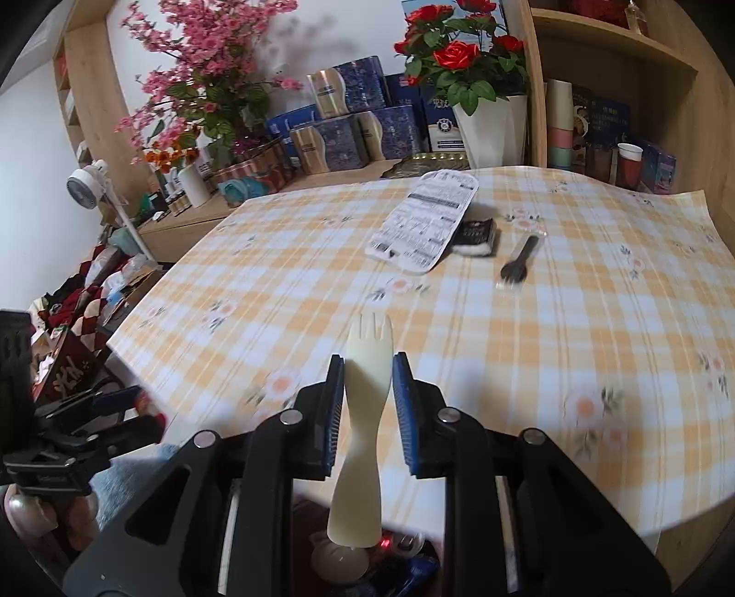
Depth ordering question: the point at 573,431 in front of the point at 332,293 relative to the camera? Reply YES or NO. YES
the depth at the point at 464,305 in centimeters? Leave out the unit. 27.3
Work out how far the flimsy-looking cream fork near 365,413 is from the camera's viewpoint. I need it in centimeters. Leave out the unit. 11.5
